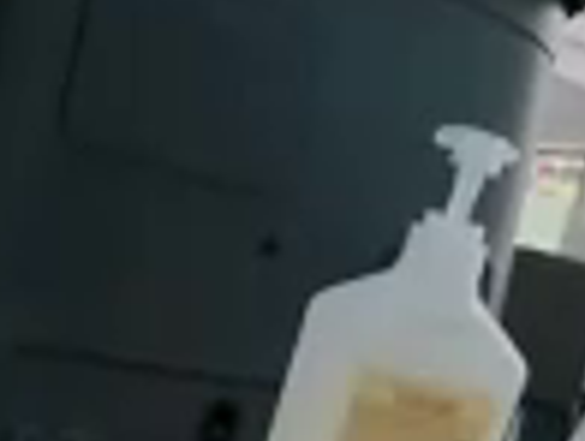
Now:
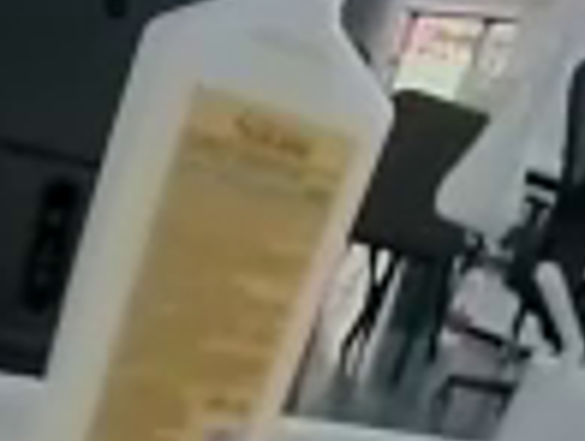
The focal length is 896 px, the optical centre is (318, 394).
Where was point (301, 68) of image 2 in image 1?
[448, 344]
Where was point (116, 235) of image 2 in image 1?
out of view
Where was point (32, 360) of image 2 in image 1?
out of view
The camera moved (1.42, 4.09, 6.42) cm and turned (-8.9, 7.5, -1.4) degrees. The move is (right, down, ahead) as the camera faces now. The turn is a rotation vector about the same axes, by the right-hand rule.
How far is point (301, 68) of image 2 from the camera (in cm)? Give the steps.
Same point in image 1: (448, 344)
Lens distortion: too large to triangulate
Depth: about 33.3 cm
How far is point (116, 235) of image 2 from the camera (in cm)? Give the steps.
Same point in image 1: out of view, so can't triangulate
Depth: about 34.5 cm
